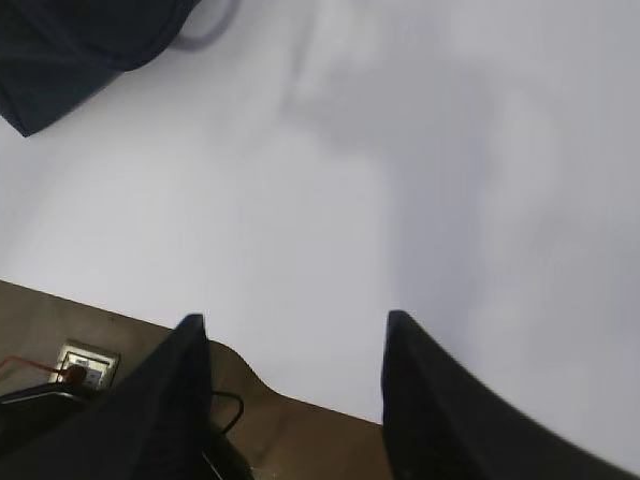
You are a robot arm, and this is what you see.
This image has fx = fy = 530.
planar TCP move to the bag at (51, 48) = 17.6 cm left, 3.8 cm up
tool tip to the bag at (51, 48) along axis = 32.8 cm
